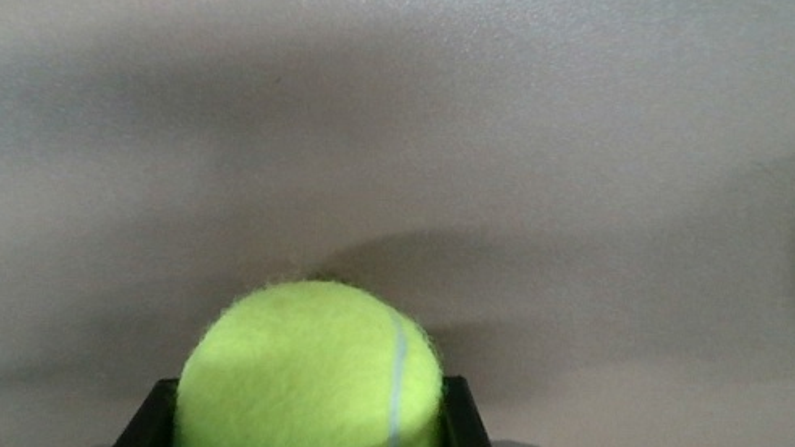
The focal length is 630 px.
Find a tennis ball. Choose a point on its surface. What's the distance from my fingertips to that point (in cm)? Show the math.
Where the fingertips would meet: pixel (312, 408), depth ≈ 16.4 cm
Tennis ball: pixel (311, 387), depth ≈ 12.5 cm
Forward = object depth - fingertip depth = 12.5 - 16.4 = -3.9 cm
Right of the fingertips ≈ 0.2 cm
Down from the fingertips ≈ -1.8 cm
Distance = sqrt(forward^2 + right^2 + down^2) = sqrt((-3.9)^2 + 0.2^2 + (-1.8)^2) = 4.3 cm
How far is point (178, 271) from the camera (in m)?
0.176
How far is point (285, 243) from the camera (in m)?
0.174
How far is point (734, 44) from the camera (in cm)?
15.8
